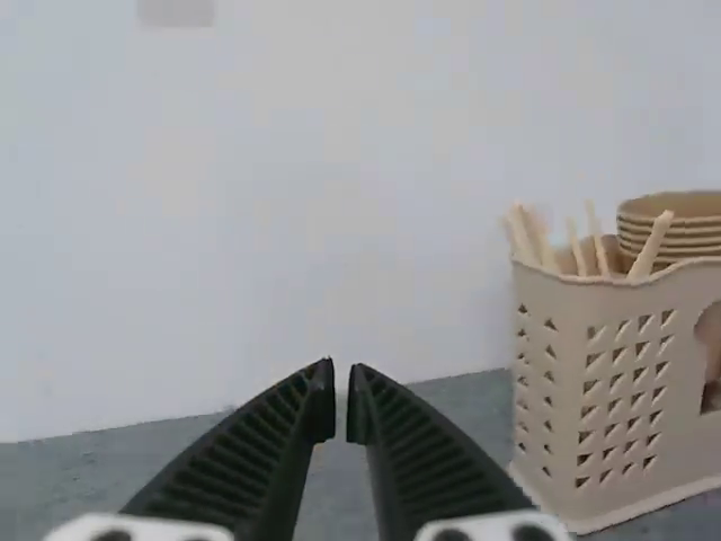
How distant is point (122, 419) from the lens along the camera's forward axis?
432mm

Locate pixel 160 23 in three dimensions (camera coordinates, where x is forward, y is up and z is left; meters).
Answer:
(0.354, 0.166, 0.134)

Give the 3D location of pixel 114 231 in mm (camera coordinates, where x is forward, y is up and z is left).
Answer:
(389, 25, 182)

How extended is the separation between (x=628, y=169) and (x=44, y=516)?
521 millimetres

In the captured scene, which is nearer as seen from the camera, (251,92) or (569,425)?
(569,425)

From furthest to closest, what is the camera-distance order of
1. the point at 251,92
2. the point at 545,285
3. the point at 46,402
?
the point at 46,402 > the point at 251,92 > the point at 545,285

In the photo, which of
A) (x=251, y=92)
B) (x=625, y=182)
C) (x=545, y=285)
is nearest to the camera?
(x=545, y=285)

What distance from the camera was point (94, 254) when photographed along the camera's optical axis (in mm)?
391

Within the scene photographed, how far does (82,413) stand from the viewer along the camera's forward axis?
1.390ft

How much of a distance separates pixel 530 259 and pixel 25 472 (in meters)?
0.384

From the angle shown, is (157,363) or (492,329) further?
(492,329)

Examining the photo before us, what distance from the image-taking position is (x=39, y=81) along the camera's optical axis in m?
0.348

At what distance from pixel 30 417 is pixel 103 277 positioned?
133 millimetres

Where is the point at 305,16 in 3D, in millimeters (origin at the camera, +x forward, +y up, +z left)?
(369, 178, 35)

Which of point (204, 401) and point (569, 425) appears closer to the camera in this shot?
point (569, 425)

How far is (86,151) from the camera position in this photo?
1.206 feet

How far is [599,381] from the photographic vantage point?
249 millimetres

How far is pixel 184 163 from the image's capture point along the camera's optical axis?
0.383m

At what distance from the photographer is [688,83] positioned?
440mm

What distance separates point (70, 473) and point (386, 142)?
0.341 m

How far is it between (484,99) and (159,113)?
249 millimetres

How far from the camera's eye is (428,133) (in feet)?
1.344

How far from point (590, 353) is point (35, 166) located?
1.230ft
